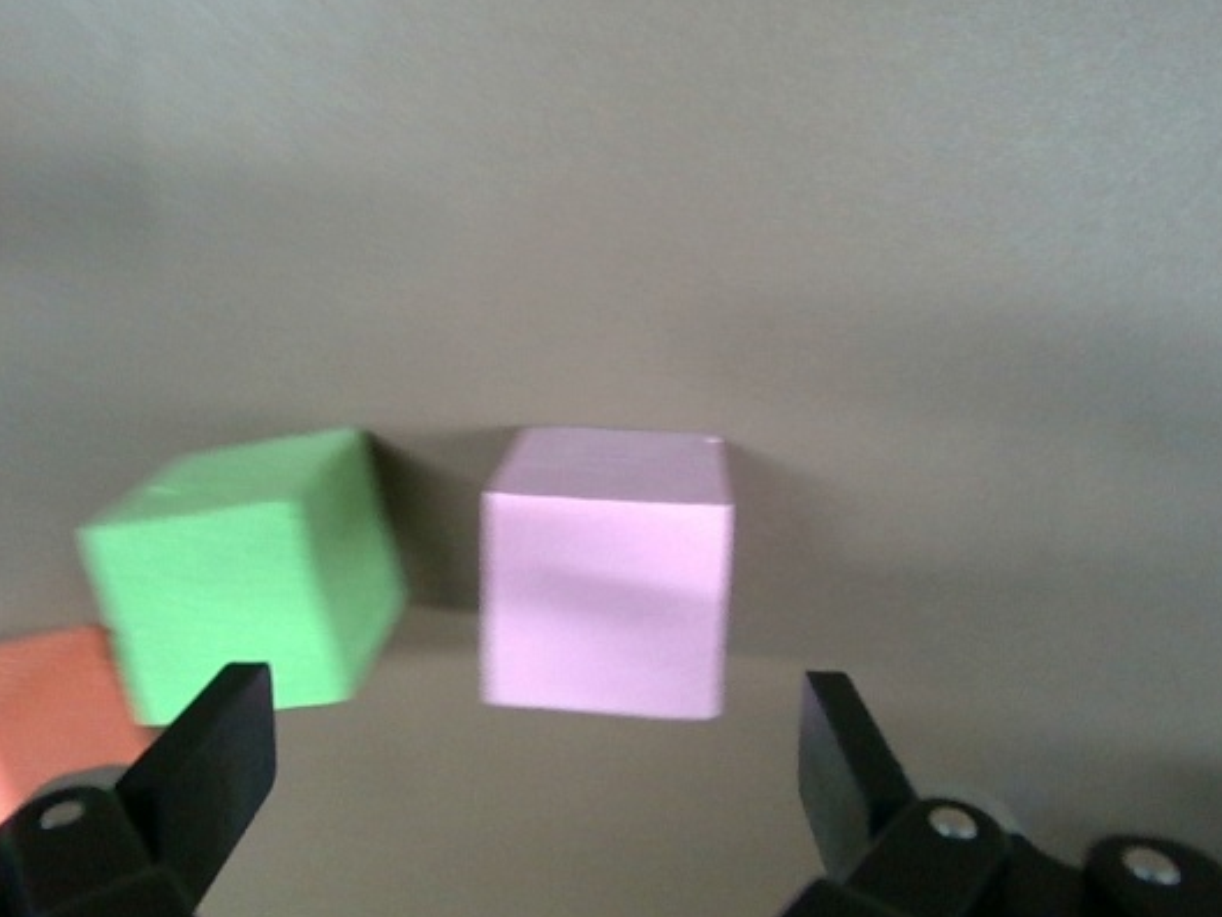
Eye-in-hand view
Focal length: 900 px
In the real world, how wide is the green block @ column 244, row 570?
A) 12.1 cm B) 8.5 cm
B) 8.5 cm
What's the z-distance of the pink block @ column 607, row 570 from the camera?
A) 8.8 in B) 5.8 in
A) 8.8 in
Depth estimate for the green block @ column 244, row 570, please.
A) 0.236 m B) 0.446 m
A) 0.236 m
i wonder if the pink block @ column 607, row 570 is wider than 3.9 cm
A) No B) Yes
B) Yes
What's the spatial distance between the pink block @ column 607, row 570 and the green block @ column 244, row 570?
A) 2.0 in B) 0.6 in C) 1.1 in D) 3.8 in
D) 3.8 in
